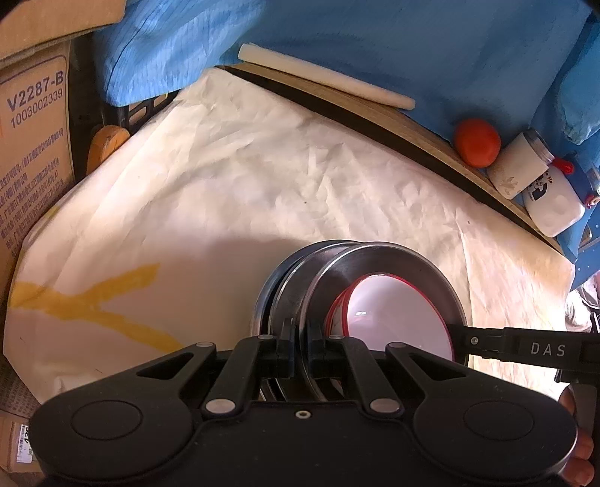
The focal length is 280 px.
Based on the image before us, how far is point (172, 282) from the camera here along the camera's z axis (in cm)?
17.2

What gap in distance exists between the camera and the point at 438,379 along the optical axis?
0.08 m

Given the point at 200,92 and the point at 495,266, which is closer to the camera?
the point at 200,92

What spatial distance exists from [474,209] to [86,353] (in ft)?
1.61

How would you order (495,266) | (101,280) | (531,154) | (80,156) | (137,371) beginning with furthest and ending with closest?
(495,266)
(531,154)
(80,156)
(101,280)
(137,371)

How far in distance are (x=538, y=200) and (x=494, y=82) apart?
0.665 feet

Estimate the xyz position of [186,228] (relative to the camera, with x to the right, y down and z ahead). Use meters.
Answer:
(-0.088, -0.022, 0.199)

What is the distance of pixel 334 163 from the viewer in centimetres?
31.3

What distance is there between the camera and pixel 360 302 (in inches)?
6.40

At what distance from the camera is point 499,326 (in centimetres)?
28.7

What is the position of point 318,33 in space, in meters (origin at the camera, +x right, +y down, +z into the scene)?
(0.018, -0.269, 0.256)

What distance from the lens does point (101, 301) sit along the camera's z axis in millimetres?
138

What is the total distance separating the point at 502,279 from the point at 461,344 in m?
0.26

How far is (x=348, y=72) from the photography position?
304 mm

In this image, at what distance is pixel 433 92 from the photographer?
1.019 feet

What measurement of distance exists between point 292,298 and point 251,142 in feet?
0.67

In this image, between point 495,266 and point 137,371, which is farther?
point 495,266
